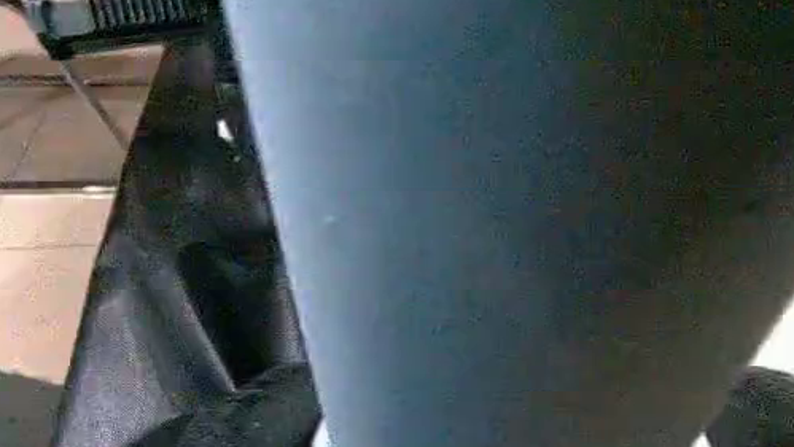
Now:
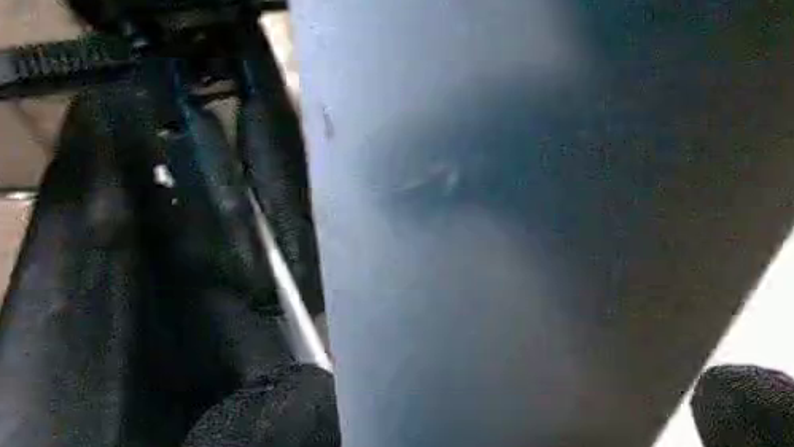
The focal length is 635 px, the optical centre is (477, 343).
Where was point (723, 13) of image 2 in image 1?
on the gripper
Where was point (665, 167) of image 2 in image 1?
on the gripper
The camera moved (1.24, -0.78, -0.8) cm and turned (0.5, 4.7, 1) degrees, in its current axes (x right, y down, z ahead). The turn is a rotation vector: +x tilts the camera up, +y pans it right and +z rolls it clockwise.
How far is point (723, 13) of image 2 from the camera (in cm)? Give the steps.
Same point in image 1: it moves with the camera, so can't triangulate
Depth by eye ≈ 3.6 cm
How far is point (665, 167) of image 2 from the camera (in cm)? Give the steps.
Same point in image 1: it moves with the camera, so can't triangulate
Depth by eye ≈ 4.3 cm
